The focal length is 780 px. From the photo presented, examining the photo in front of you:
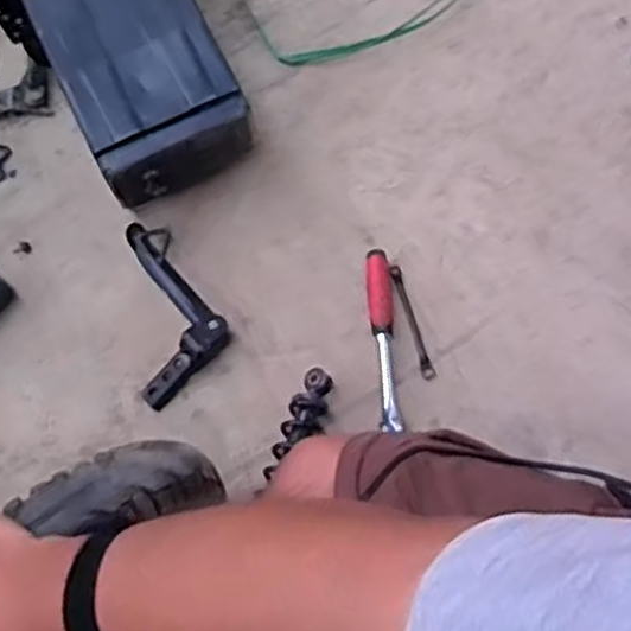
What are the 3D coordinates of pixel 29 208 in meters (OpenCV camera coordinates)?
(-0.376, -0.142, 1.014)

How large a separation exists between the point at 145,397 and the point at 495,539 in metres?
0.66

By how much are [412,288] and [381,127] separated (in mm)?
230

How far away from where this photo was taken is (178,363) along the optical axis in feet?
2.97

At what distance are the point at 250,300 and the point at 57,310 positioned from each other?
0.24m

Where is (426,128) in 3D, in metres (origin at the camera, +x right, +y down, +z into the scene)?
(0.147, -0.248, 1.006)

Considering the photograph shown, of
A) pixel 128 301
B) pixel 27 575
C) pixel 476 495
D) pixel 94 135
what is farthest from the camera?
pixel 128 301

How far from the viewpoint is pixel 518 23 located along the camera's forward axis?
1.05 m

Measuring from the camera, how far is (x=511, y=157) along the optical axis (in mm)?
981

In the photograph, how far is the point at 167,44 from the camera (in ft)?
2.92

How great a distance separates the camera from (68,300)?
37.87 inches

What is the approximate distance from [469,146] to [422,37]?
19.0 centimetres

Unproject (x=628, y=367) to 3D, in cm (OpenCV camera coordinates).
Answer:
(33.9, 5.1, 87.2)

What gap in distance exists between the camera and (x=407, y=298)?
927 millimetres

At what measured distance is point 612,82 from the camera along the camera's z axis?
100.5 cm

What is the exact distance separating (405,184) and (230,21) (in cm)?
36.6

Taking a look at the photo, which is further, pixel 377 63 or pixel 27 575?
pixel 377 63

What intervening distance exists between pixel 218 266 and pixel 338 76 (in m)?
0.32

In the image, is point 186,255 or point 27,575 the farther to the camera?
point 186,255

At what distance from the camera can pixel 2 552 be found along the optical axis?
0.47 metres

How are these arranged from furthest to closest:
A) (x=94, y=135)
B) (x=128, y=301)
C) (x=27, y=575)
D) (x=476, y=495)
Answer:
(x=128, y=301) → (x=94, y=135) → (x=476, y=495) → (x=27, y=575)

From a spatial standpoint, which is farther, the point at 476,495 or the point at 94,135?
the point at 94,135

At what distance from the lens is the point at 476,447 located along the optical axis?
609 mm
